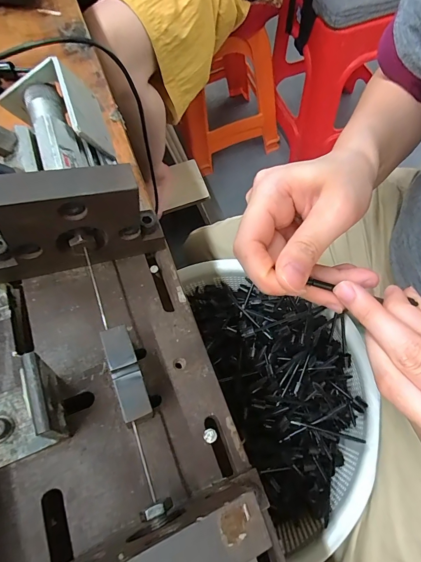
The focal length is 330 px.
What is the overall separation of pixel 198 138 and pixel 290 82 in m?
0.52

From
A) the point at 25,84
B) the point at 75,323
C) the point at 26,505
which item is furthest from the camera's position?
the point at 25,84

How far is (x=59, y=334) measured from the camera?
0.22m

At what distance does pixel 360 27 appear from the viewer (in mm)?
742

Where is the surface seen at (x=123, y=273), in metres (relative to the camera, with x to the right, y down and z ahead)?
(-0.057, -0.006, 0.243)

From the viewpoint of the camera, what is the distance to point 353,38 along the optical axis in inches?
30.06

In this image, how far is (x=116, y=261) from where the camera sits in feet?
0.81

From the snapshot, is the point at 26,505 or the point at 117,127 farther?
the point at 117,127

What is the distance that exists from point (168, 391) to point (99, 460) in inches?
1.88

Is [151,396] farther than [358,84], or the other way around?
[358,84]

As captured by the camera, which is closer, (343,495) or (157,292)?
(157,292)

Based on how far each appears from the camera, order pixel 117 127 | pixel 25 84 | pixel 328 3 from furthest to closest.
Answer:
pixel 328 3
pixel 117 127
pixel 25 84

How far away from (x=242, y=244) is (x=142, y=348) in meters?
0.10

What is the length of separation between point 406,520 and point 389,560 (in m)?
0.04

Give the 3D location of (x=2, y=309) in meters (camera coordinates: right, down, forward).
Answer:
(-0.120, 0.016, 0.220)

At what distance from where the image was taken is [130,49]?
1.874 ft

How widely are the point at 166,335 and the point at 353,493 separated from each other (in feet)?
0.95

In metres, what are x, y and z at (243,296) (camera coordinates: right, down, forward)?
(0.053, 0.021, 0.474)

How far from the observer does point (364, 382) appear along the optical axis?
1.282ft

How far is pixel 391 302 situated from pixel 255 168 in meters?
1.22

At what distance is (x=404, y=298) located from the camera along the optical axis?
0.16 meters

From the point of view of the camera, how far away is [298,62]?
1141mm

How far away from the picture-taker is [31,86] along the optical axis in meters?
0.26
